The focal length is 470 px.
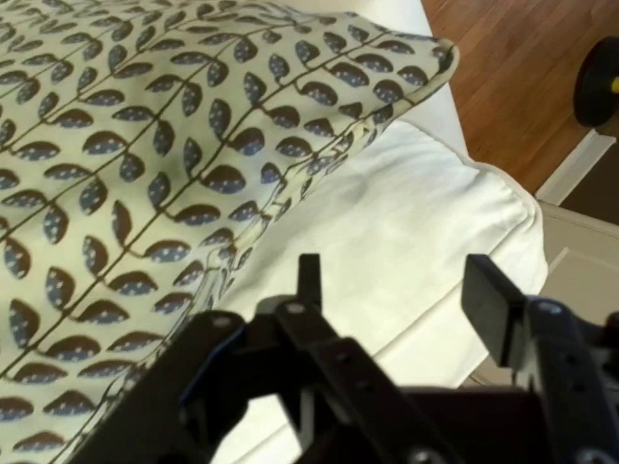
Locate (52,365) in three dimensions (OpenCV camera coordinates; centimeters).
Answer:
(-11.5, 5.9, 20.9)

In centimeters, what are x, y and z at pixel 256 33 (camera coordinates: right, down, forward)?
(-2.8, -10.5, 25.0)

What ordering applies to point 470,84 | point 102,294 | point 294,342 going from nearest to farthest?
point 294,342
point 102,294
point 470,84

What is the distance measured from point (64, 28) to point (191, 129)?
0.14m

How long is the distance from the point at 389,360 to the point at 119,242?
0.705ft

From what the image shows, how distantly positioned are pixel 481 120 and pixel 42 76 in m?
2.00

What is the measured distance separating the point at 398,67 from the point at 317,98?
0.163 feet

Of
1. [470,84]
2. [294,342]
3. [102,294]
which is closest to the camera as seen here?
[294,342]

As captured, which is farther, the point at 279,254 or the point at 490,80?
the point at 490,80

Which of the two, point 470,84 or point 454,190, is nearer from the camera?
point 454,190

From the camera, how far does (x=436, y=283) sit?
0.35m

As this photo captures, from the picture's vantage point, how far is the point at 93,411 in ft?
0.73

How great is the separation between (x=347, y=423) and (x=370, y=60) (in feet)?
0.69

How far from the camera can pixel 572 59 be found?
7.233 feet

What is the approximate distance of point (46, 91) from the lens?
0.26 metres

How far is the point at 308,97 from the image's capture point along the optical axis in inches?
9.21

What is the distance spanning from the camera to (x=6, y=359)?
204 millimetres

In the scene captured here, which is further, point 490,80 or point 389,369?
point 490,80

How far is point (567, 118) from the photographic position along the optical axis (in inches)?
91.83

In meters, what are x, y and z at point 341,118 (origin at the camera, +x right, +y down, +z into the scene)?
(0.016, -0.056, 0.233)

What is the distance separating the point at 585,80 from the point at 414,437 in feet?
8.78

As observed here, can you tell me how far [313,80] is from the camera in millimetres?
238

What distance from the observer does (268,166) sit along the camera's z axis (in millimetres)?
228
